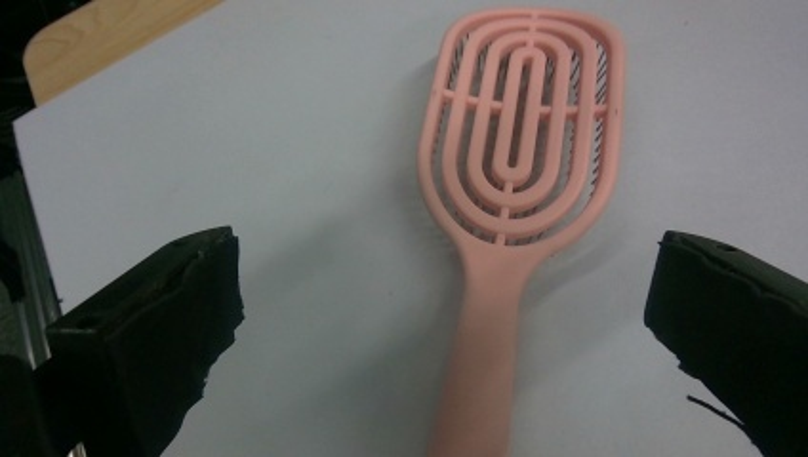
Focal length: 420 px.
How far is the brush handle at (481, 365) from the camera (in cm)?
14.2
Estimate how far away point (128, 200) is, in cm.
21.2
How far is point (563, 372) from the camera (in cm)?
15.7
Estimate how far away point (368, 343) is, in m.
0.171
